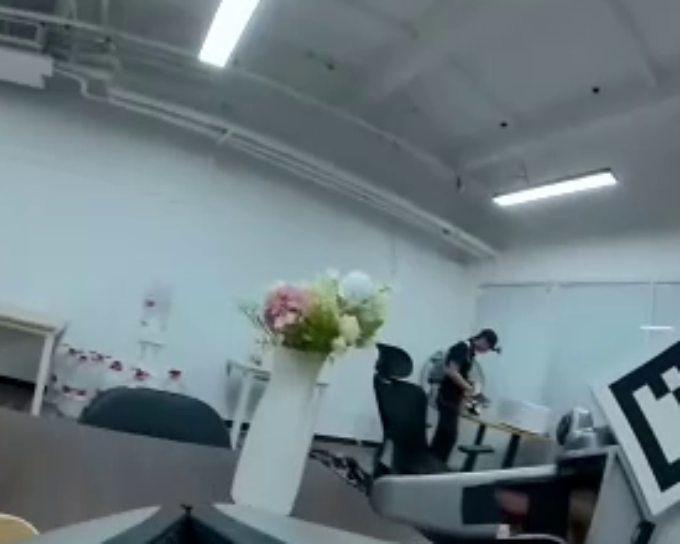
distance camera to point (80, 199): 2.72 m
d(point (72, 107), point (21, 171)): 0.81 m
closer to viewer point (21, 171) vs point (283, 63): point (21, 171)
depth reading for point (359, 317): 0.51 m
depth to point (72, 107): 2.77 m
camera-to-point (132, 174) distance: 3.03 m
